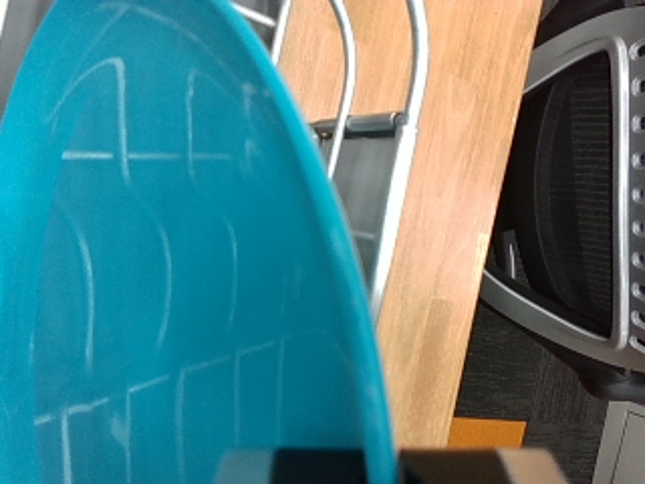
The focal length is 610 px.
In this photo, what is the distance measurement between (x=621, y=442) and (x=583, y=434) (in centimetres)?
11.9

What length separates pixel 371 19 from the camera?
1.040 feet

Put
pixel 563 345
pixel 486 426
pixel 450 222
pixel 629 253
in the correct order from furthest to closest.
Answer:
pixel 486 426
pixel 563 345
pixel 629 253
pixel 450 222

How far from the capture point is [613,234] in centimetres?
67.9

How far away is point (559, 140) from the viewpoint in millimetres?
823

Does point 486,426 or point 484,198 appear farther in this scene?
point 486,426

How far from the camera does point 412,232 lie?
349 millimetres

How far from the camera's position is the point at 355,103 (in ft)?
1.044

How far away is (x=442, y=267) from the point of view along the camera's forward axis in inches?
14.36

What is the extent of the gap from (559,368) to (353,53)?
60.48 inches

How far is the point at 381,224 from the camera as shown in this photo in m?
0.194

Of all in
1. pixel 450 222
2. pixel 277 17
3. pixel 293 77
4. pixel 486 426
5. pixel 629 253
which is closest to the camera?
pixel 277 17

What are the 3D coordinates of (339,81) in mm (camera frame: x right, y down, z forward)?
(3, -80, 311)

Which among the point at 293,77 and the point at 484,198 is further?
the point at 484,198

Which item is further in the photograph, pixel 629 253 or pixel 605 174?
pixel 605 174

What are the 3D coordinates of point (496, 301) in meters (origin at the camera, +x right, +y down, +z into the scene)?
(0.221, 0.082, 0.834)

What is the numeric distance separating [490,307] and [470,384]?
2.103ft

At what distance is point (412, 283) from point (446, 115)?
98mm

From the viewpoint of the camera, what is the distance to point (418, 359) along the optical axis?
36.3 centimetres

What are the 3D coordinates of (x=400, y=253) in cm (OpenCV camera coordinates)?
(3.8, 0.7, 34.7)

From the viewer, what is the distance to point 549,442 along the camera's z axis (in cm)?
161.6

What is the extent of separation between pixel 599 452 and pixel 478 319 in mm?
677

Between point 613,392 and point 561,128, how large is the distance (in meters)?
0.357
